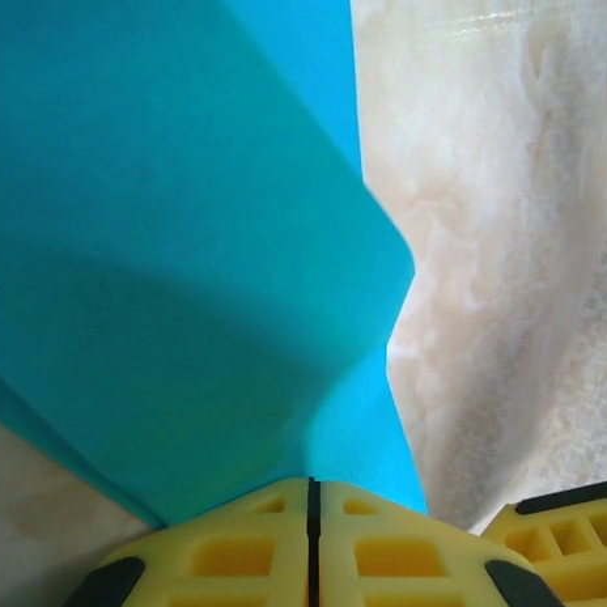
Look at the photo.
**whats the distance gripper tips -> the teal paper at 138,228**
0.060 m

